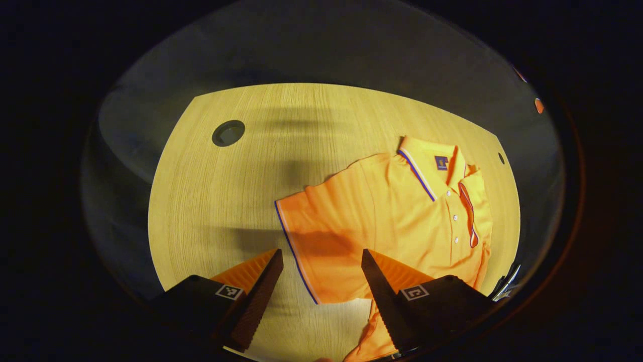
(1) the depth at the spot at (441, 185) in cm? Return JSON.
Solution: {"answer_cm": 22.0}
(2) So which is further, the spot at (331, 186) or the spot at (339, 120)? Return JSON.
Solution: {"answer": "spot at (339, 120)"}
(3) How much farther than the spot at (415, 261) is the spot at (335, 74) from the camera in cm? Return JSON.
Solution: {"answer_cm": 6.7}
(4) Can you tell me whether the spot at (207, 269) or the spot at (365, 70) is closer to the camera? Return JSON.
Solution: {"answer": "spot at (207, 269)"}
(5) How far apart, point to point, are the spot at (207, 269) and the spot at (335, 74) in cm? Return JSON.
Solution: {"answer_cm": 43.2}
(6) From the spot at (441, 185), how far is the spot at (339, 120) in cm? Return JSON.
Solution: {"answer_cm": 21.7}
